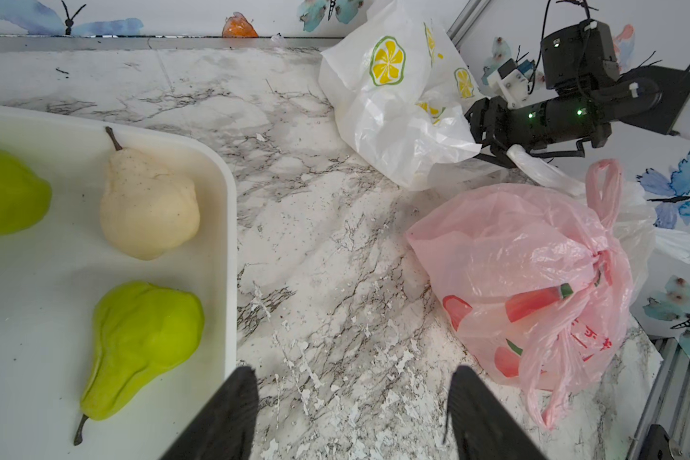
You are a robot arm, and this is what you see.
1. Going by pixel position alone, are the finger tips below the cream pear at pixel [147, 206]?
Yes.
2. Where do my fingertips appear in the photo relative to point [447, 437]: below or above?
The fingertips appear above point [447, 437] in the photo.
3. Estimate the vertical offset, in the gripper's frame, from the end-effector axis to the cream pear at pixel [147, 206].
Move 3.4 cm down.
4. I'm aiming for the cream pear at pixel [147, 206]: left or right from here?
For the cream pear at pixel [147, 206], it's left.
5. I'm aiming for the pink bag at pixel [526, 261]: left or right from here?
For the pink bag at pixel [526, 261], it's right.
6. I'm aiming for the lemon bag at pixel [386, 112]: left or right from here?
For the lemon bag at pixel [386, 112], it's right.
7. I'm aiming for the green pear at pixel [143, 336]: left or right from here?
For the green pear at pixel [143, 336], it's left.
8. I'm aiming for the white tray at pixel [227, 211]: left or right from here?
For the white tray at pixel [227, 211], it's left.
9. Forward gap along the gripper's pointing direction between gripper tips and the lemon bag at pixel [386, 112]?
36.6 cm from the fingertips.
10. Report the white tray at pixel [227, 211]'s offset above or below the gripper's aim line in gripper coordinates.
The up/down offset of the white tray at pixel [227, 211] from the tool axis, in the gripper's own frame, is 4.9 cm down.
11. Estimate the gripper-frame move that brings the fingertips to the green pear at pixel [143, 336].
The gripper should go 13.9 cm left, 9.0 cm down and 9.2 cm forward.
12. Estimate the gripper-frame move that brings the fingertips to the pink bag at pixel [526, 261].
The hand-frame displacement from the fingertips to the pink bag at pixel [526, 261] is 17.3 cm right, 10.8 cm down and 19.1 cm forward.
